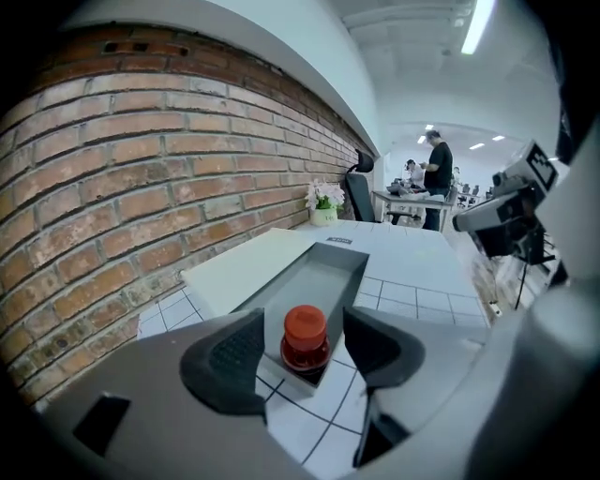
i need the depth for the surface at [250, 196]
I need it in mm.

approximately 418 mm

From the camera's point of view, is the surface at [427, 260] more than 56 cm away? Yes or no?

no

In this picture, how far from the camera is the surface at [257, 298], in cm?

approximately 20.1 cm

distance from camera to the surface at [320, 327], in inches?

approximately 3.7 in

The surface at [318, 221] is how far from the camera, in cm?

approximately 61.9 cm

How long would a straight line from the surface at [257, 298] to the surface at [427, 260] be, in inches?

approximately 16.2 in

